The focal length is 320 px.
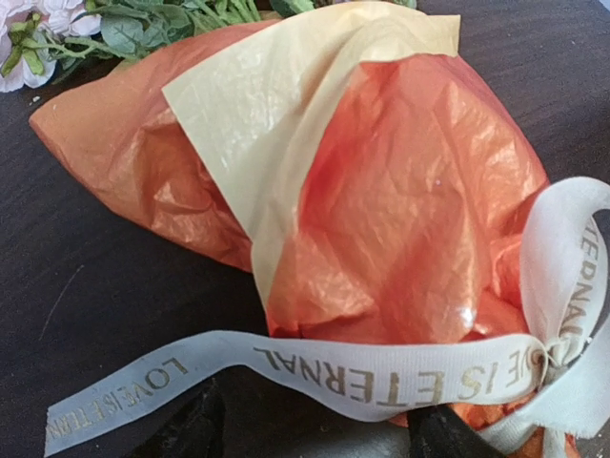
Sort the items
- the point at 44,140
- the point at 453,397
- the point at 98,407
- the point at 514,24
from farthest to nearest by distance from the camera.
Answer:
the point at 514,24, the point at 98,407, the point at 44,140, the point at 453,397

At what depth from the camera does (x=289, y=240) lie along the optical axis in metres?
0.086

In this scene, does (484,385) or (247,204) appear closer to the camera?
(484,385)

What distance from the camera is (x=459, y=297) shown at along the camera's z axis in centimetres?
7.4

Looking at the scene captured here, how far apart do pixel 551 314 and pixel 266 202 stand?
0.331ft

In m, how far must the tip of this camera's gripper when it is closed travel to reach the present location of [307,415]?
0.044

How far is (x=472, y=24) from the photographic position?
0.674ft

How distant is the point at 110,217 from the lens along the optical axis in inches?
5.96

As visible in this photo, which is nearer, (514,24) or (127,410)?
(127,410)

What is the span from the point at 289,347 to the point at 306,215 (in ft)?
0.129

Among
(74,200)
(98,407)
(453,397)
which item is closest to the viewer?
(453,397)

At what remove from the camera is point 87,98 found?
0.324ft

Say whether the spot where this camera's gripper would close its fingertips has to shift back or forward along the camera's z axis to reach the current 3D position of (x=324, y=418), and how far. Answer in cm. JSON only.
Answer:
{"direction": "forward", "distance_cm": 3.5}

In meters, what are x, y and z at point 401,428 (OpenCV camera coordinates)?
(0.041, 0.088, 0.127)

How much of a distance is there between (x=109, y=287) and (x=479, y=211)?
0.168 metres

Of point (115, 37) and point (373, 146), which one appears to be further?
point (115, 37)

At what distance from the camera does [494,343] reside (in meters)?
0.076

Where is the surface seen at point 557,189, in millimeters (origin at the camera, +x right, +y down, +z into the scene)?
(86, -17, 91)

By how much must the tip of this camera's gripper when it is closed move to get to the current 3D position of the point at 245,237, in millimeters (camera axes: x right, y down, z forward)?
(-29, -53, 36)

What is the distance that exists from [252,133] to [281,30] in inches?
1.47

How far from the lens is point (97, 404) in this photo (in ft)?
0.407

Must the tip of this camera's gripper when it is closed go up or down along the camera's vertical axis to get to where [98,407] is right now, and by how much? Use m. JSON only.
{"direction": "down", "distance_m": 0.034}

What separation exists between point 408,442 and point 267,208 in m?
0.124

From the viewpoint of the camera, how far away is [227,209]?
121 millimetres

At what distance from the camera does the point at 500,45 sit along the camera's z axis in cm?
20.0

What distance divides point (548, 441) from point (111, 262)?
0.656 ft

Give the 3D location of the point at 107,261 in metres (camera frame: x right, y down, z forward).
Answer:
(-0.108, 0.012, 0.145)
